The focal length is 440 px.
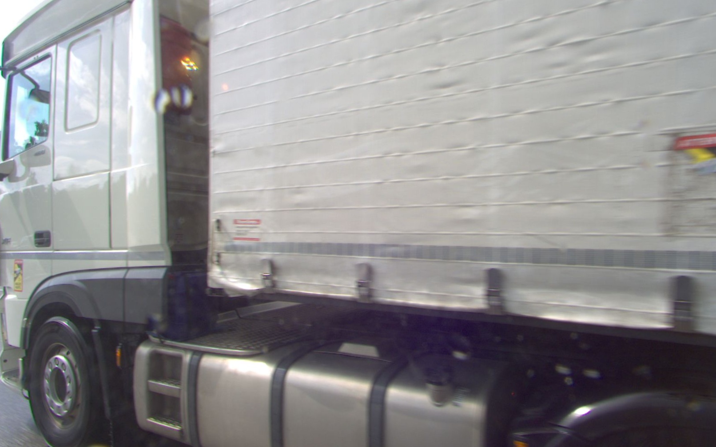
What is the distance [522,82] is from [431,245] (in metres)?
0.62

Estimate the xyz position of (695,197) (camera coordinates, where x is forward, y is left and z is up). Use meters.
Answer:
(1.13, -0.89, 0.07)

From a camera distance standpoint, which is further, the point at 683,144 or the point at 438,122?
the point at 438,122

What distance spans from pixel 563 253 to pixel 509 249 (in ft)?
0.99

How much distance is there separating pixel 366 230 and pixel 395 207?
0.51 ft

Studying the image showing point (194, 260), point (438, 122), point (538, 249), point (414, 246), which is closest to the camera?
point (538, 249)

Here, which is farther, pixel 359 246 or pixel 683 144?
pixel 359 246

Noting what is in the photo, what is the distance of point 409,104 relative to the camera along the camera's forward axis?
1620mm

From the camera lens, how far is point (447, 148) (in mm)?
1553

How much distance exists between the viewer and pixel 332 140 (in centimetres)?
196

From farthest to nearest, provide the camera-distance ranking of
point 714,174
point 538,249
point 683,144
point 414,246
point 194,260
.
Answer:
1. point 194,260
2. point 414,246
3. point 538,249
4. point 683,144
5. point 714,174

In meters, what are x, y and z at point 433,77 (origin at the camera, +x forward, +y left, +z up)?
(1.56, -0.27, 0.50)

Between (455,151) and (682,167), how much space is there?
0.66 metres

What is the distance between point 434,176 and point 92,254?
2624 mm

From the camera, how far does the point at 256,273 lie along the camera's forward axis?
2.13 meters

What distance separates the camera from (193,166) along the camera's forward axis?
2724mm

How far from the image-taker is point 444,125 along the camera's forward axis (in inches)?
61.8

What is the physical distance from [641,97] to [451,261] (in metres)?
0.72

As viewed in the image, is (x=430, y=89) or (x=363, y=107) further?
(x=363, y=107)

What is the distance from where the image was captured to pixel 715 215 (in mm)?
1170

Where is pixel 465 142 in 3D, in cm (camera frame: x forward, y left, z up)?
(164, -40, 29)

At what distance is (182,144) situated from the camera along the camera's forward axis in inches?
97.5

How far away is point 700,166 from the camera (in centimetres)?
114
